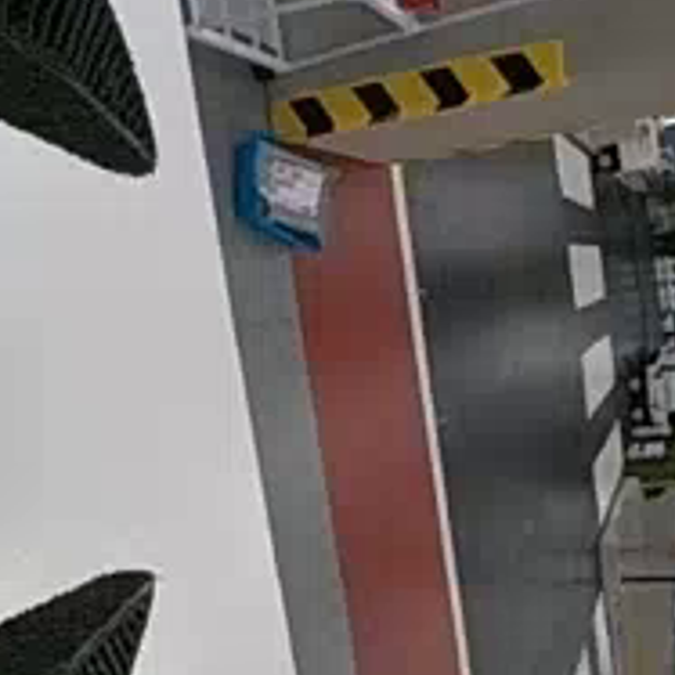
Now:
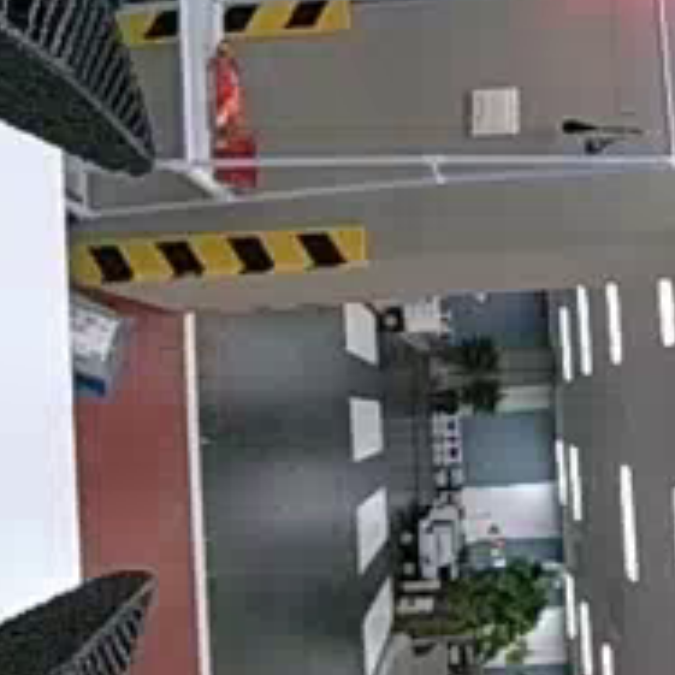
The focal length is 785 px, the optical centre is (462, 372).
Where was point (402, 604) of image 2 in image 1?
[632, 449]
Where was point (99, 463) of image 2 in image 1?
[325, 317]
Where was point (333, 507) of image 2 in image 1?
[557, 355]
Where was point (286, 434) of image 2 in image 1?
[504, 284]
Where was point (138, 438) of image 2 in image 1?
[360, 292]
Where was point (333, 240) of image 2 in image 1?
[529, 58]
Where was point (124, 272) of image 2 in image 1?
[326, 123]
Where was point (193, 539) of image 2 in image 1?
[420, 387]
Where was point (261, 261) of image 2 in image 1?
[456, 94]
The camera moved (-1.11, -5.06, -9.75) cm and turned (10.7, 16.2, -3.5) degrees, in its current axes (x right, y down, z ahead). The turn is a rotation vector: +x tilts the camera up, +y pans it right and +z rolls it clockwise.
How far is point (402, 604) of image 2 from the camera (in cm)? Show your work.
Match in image 1: (632, 449)
Lens distortion: small
Corrected for the turn = (632, 449) rotated by (-10.7, -16.2, 3.5) degrees = (399, 603)
Parallax in x = 399 − 402 = -3 px, too small to triangulate
Depth by eye ≈ 900.8 cm
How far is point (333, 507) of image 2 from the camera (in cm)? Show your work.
Match in image 1: (557, 355)
Lens distortion: small
Corrected for the turn = (557, 355) rotated by (-10.7, -16.2, 3.5) degrees = (329, 503)
Parallax in x = 329 − 333 = -4 px, too small to triangulate
Depth by eye ≈ 569.0 cm
